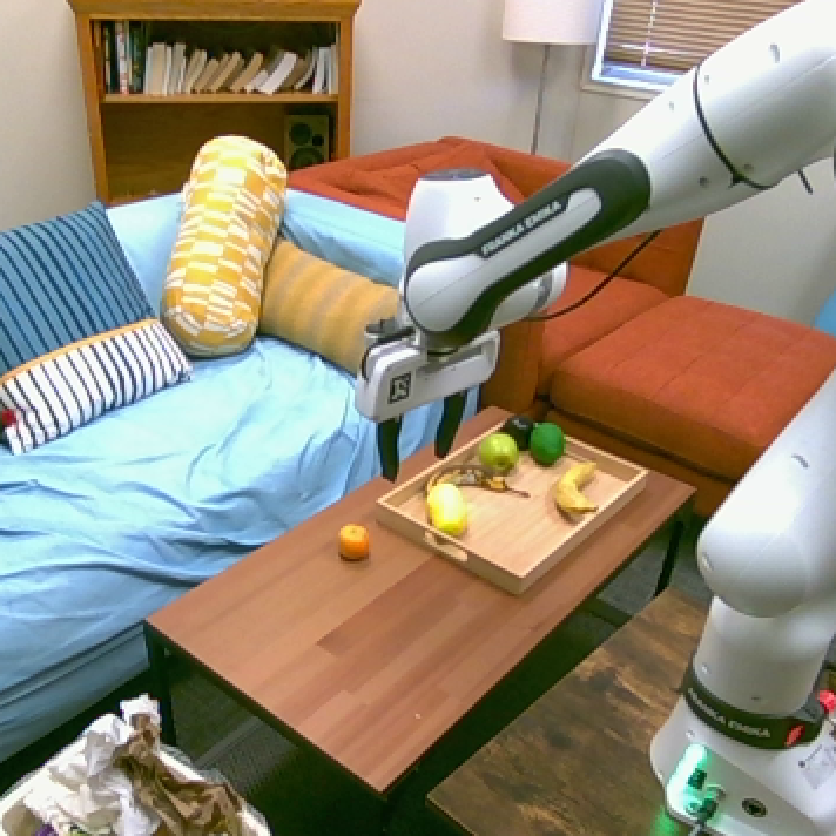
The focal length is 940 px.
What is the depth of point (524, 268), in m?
0.802
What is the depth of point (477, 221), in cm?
92.8
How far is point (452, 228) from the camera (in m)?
0.937
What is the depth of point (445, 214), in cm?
93.1
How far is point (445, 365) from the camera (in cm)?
106.2
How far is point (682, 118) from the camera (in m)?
0.712
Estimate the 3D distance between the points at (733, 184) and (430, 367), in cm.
39.2
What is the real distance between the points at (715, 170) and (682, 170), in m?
0.024
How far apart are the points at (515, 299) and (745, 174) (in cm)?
22.6
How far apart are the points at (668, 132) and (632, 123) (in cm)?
3.3
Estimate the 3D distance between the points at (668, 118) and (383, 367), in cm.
37.2
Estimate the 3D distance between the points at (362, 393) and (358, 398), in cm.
1.0
